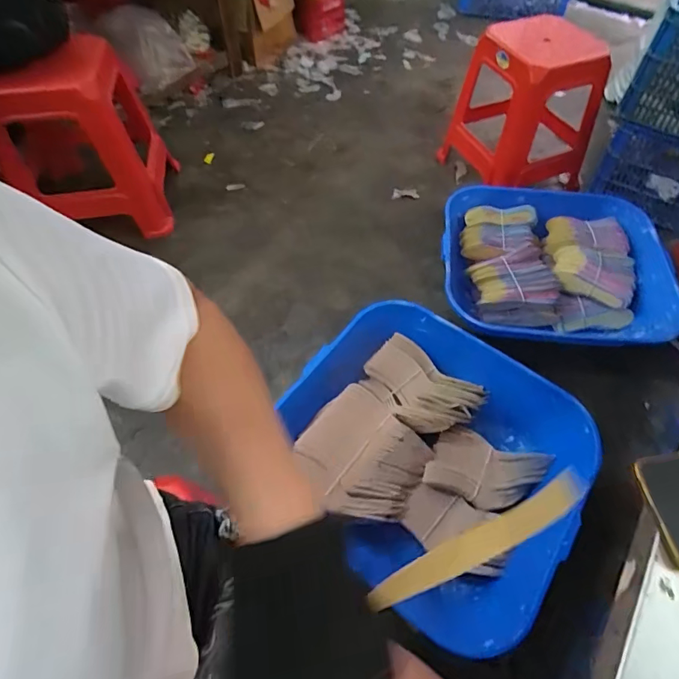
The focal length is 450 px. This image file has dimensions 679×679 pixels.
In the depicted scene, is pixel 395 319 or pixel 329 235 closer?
pixel 395 319

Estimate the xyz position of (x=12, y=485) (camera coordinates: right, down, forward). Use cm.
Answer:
(-11.0, 4.8, 17.0)

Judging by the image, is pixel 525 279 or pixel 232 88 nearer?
pixel 525 279

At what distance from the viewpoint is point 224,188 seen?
5.311 feet

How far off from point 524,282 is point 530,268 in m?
0.051

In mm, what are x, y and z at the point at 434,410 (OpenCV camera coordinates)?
(209, 148, 992)

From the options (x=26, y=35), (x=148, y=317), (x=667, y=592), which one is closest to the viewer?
(x=148, y=317)

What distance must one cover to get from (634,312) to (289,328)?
1015mm

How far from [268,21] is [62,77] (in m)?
1.244

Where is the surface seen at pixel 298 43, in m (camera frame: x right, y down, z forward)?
(-0.214, -1.540, 2.198)

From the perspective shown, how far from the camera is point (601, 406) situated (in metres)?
1.178

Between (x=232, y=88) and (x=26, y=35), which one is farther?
(x=232, y=88)

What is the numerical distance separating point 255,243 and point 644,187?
4.301 feet

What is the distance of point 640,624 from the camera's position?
1.007 ft

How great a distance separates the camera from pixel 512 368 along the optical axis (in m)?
1.026

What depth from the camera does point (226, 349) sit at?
0.308 meters

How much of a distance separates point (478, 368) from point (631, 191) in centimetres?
90.4

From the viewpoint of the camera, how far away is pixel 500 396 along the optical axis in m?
1.067

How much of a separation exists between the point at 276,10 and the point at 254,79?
318mm

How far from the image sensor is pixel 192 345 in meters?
0.306

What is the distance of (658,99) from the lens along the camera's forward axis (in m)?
1.156

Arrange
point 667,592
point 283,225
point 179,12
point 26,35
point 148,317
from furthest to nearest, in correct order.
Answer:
point 179,12 > point 283,225 > point 26,35 > point 667,592 > point 148,317

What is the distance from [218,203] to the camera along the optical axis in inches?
60.34
